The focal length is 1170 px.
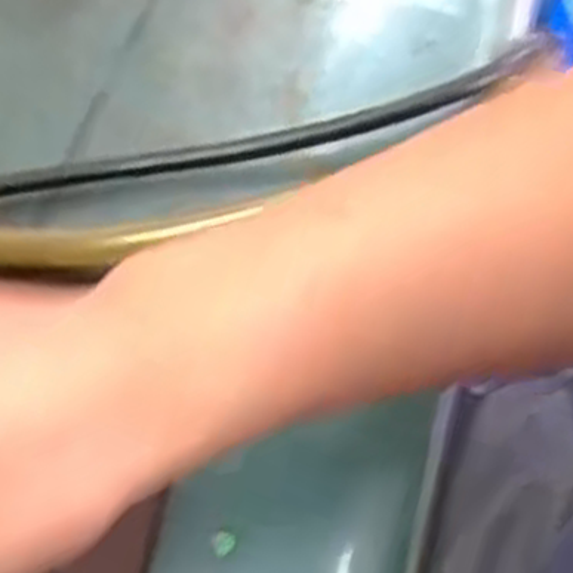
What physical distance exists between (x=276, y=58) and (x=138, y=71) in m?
0.05

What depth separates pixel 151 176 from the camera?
434 millimetres

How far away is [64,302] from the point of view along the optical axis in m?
0.29

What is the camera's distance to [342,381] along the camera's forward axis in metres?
0.30

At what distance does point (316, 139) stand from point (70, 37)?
0.11 m

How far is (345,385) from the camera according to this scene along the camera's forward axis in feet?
0.99

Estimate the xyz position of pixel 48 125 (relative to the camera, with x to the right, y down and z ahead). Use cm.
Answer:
(-9.4, -6.3, 45.7)

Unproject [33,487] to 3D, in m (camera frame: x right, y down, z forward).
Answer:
(-0.057, 0.046, 0.258)

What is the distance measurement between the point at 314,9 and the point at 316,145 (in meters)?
0.07

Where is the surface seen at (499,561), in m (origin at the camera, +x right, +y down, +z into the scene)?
(0.089, 0.116, 0.491)

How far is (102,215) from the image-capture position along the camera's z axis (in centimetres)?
43.2

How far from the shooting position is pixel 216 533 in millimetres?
396

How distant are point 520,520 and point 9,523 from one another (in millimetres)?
293

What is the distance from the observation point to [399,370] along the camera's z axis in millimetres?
308

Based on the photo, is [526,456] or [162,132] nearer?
[162,132]

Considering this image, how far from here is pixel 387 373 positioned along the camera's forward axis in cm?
30.7

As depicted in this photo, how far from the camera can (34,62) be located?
46.0cm

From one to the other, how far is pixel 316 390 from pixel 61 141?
0.667 feet
